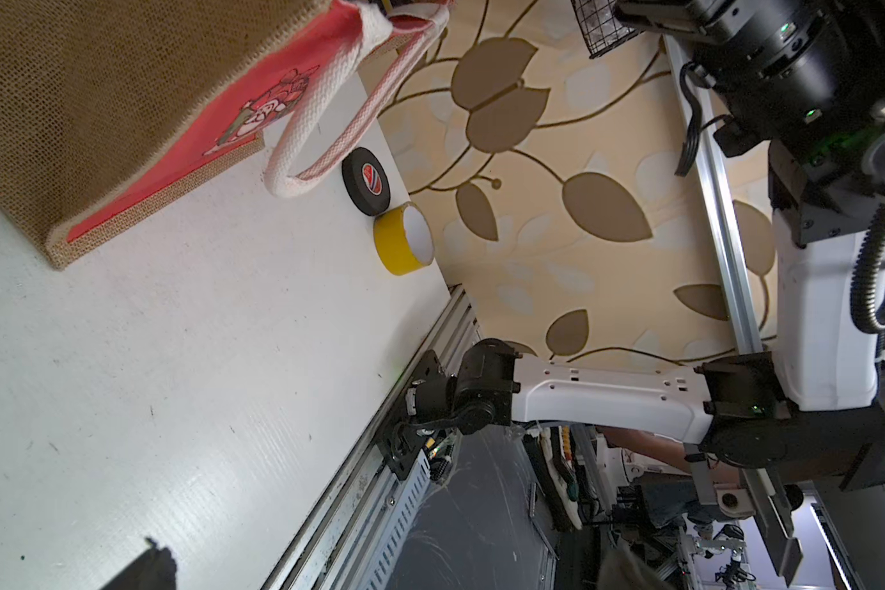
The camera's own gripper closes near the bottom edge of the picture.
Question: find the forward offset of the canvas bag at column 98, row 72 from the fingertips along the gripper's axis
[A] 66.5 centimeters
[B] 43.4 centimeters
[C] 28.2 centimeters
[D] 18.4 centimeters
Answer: [D]

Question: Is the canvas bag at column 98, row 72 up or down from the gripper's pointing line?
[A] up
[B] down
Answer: [A]

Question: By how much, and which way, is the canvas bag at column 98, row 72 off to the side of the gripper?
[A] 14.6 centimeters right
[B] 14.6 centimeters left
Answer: [B]

